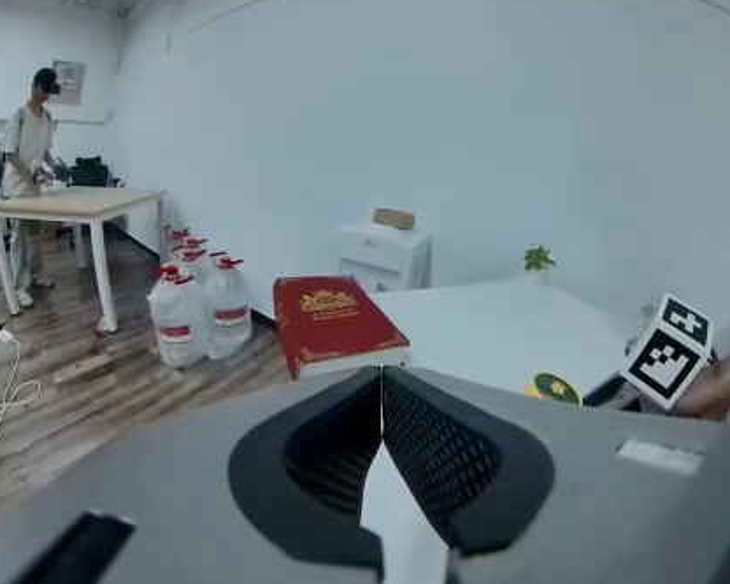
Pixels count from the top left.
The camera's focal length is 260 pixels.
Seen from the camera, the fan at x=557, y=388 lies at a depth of 0.31 meters.
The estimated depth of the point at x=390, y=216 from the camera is 0.97 meters.
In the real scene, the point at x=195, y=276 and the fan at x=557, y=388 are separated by 1.64 meters, point to point.
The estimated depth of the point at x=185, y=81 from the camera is 1.50 meters.
